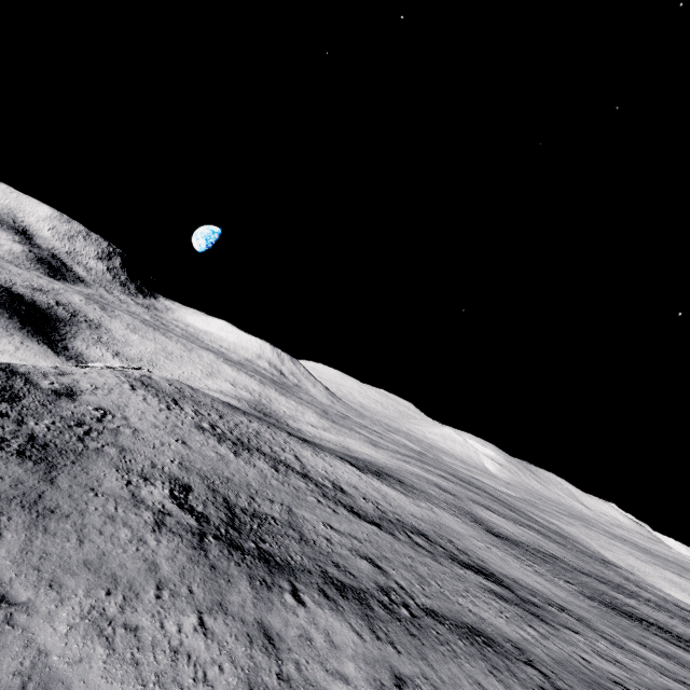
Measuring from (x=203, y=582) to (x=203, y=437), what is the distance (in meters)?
19.4

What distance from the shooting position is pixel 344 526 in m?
23.2

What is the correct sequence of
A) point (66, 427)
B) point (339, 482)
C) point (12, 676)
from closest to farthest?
point (12, 676), point (66, 427), point (339, 482)

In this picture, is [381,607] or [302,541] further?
[302,541]

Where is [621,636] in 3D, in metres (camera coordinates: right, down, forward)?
(19.54, 20.60, 24.38)

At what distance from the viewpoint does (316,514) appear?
23.3m

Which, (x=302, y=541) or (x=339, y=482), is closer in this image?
(x=302, y=541)

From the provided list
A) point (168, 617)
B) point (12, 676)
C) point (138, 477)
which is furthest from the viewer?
point (138, 477)

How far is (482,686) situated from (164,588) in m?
11.4

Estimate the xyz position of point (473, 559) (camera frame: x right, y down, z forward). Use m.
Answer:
(10.95, 18.19, 29.33)

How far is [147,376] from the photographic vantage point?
43.8 metres

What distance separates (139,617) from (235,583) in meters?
3.67

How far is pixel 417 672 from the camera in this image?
37.7 ft

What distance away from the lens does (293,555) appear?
628 inches

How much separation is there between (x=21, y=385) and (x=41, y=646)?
21.5 m

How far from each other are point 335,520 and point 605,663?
16378 mm

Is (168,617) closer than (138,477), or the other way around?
(168,617)

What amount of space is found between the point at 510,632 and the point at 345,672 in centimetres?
1230

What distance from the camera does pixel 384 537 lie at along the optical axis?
24484 millimetres

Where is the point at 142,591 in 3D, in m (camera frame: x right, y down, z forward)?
(-5.86, 7.15, 10.01)

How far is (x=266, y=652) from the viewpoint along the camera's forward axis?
31.8 ft

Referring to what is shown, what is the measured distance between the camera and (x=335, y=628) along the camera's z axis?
12031 mm

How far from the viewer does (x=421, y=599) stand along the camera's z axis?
664 inches
